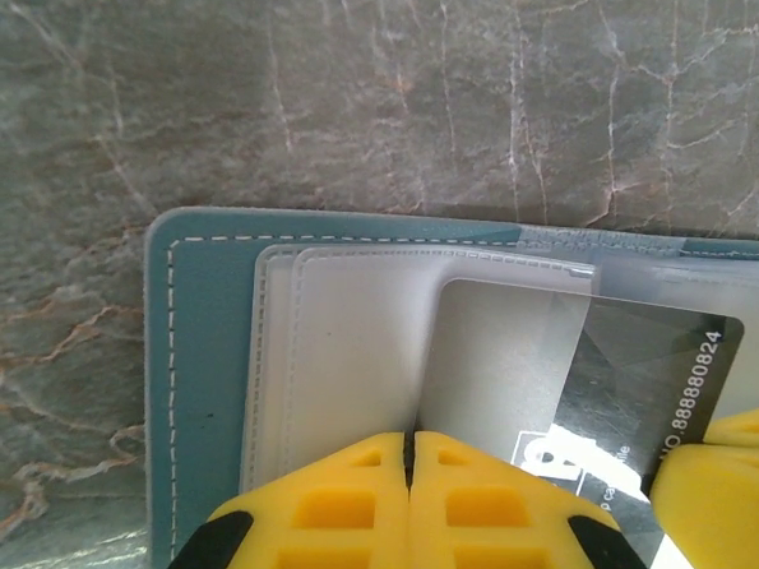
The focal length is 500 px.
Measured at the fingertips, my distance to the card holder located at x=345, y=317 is 3.3 cm.
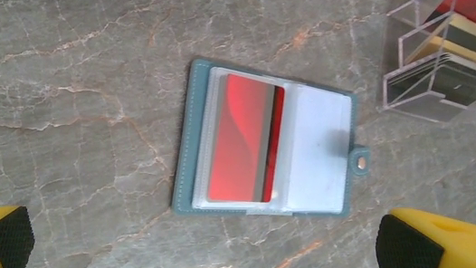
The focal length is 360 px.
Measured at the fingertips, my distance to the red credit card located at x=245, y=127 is 16.1 cm.
